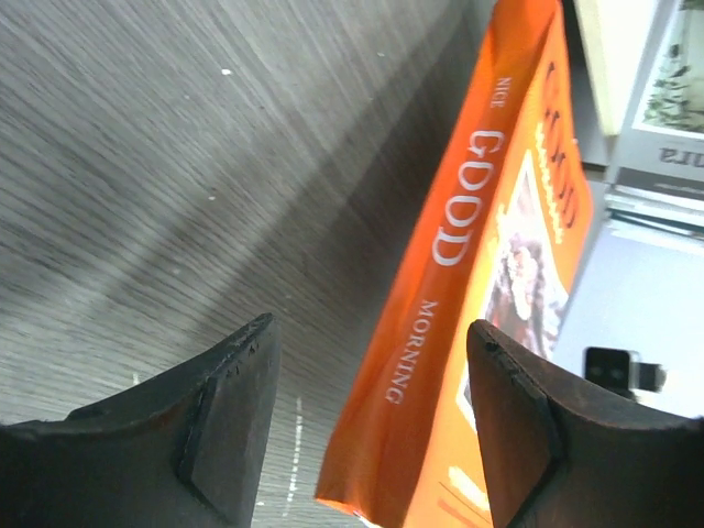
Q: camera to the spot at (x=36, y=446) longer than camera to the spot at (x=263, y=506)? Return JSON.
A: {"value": false}
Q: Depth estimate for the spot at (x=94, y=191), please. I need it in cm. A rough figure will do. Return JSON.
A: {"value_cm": 15}
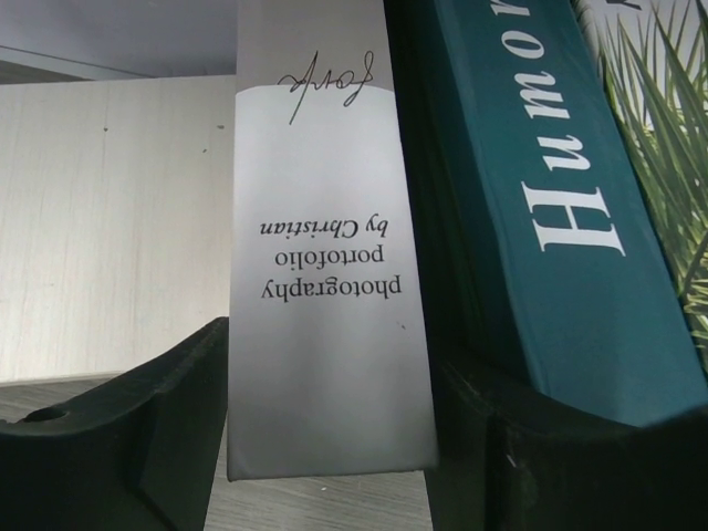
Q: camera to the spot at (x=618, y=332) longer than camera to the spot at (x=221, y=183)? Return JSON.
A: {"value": false}
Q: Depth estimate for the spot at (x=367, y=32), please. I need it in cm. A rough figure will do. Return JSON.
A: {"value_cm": 12}
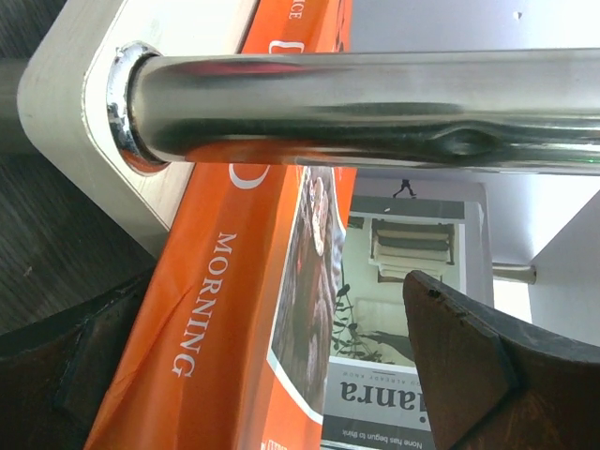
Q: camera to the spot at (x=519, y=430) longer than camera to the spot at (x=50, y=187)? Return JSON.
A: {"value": false}
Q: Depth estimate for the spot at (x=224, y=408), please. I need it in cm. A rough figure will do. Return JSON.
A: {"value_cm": 9}
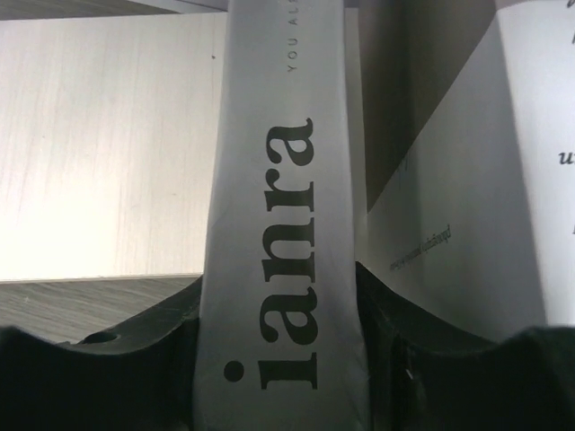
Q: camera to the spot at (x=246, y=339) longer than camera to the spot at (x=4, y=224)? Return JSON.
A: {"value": false}
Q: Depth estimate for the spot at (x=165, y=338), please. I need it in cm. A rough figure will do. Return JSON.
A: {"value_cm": 7}
